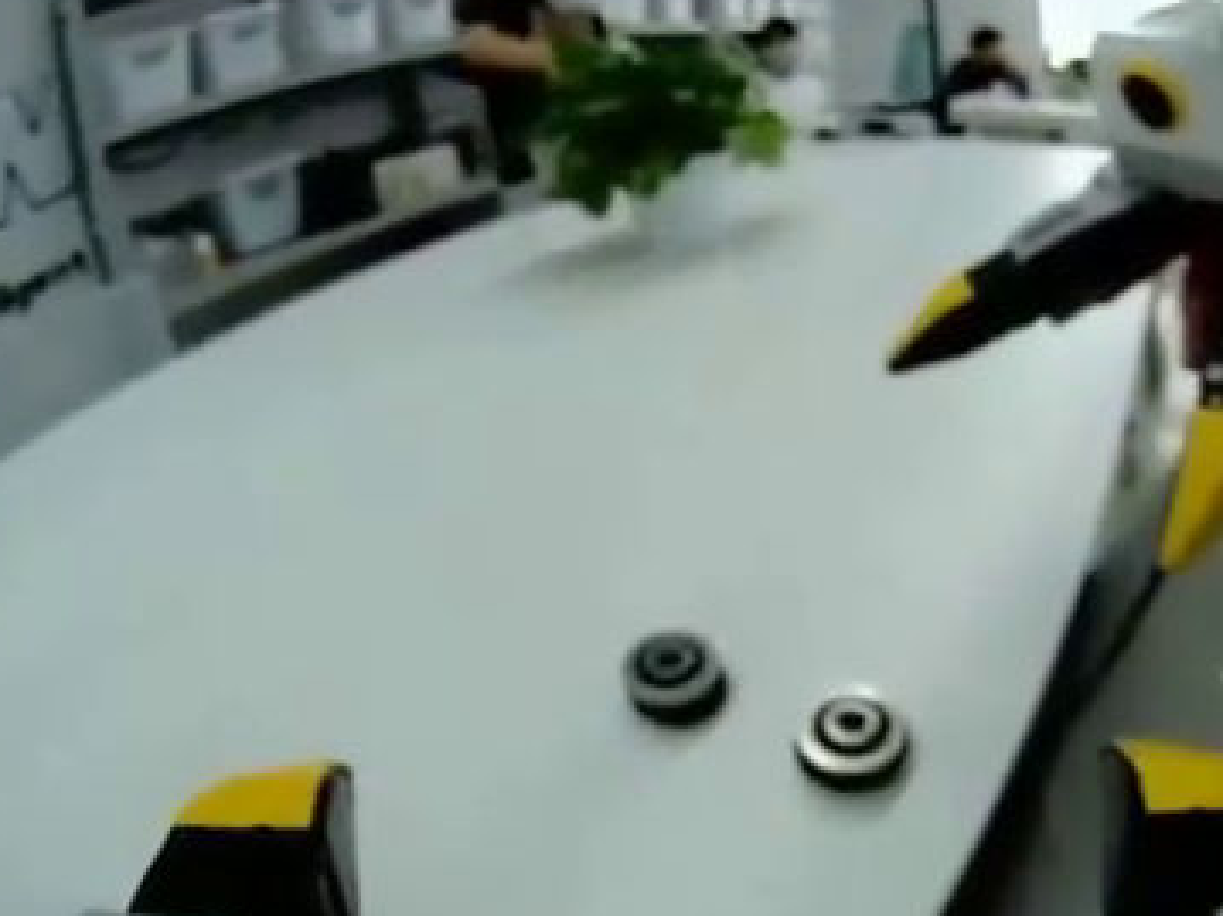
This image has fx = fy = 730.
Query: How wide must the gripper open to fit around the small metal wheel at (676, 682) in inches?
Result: 1.6 inches
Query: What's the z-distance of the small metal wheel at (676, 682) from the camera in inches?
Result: 11.0 inches
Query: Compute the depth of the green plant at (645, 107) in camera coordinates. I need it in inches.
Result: 31.5 inches
